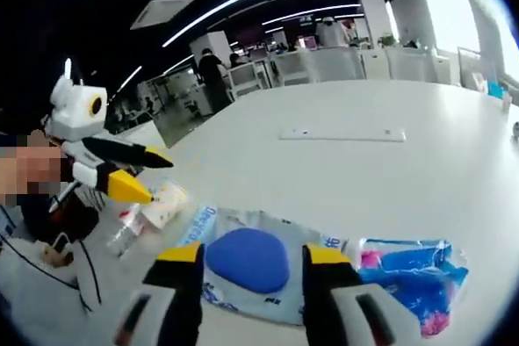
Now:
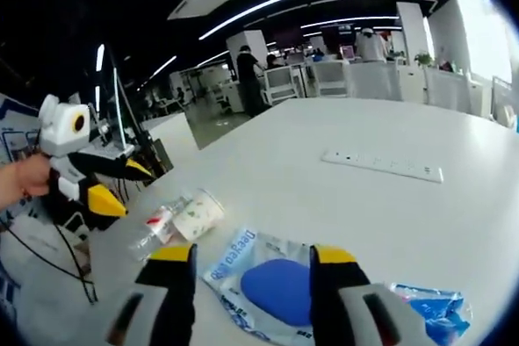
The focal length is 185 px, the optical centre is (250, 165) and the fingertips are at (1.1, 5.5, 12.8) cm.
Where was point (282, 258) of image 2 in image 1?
[242, 228]
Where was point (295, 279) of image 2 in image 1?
[260, 248]
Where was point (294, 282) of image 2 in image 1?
[260, 250]
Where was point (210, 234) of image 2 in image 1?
[177, 218]
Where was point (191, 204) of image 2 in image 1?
[156, 192]
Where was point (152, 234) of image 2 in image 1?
[124, 226]
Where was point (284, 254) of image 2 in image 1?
[244, 223]
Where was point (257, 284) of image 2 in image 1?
[222, 256]
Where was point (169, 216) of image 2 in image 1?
[138, 207]
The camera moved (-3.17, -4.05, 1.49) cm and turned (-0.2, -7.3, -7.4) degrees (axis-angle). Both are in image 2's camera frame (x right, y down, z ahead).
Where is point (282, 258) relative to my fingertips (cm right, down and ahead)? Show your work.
Same point in image 1: (242, 228)
Lens distortion: too large to triangulate
Estimated depth ≈ 21.8 cm
Right of the camera ≈ 4.2 cm
Down from the camera ≈ 12.2 cm
From the fingertips = (right, down, depth) - fingertips = (4.2, 12.2, 21.8) - (1.1, 5.5, 12.8) = (3.1, 6.7, 9.0) cm
Between the fingers? no
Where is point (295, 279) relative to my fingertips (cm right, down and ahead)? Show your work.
Same point in image 1: (260, 248)
Lens distortion: too large to triangulate
Estimated depth ≈ 18.6 cm
Right of the camera ≈ 5.4 cm
Down from the camera ≈ 13.7 cm
From the fingertips = (right, down, depth) - fingertips = (5.4, 13.7, 18.6) - (1.1, 5.5, 12.8) = (4.3, 8.2, 5.8) cm
Between the fingers? no
